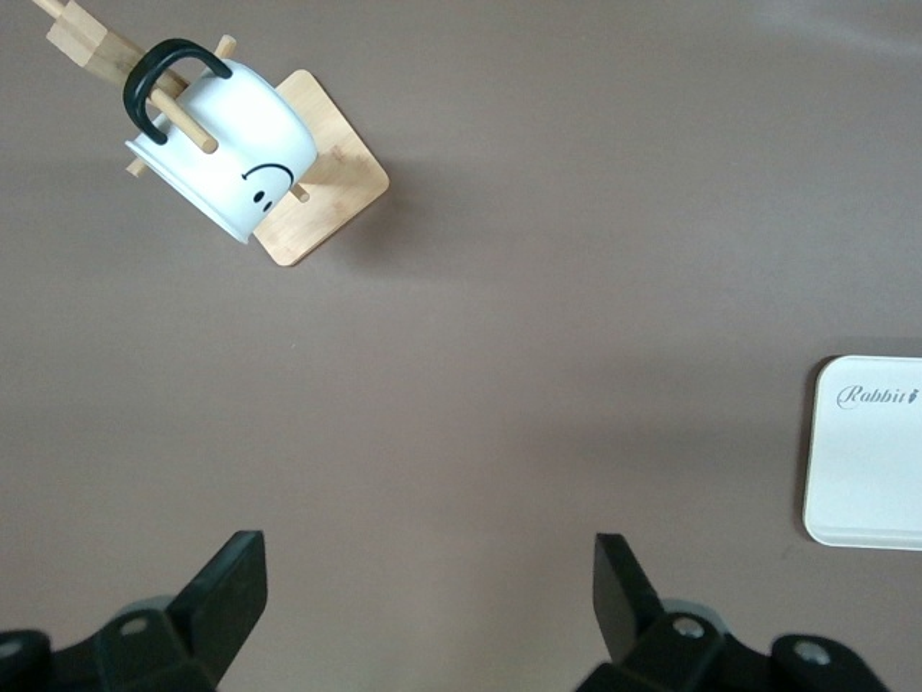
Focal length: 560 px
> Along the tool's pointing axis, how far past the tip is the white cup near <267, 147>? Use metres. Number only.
0.21
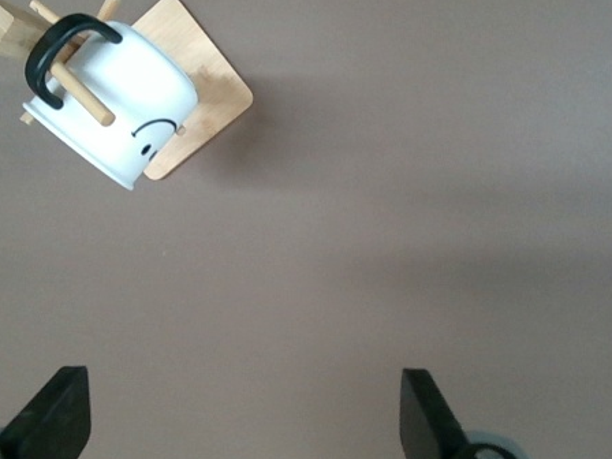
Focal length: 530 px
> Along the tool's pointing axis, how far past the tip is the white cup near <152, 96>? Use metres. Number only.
0.20
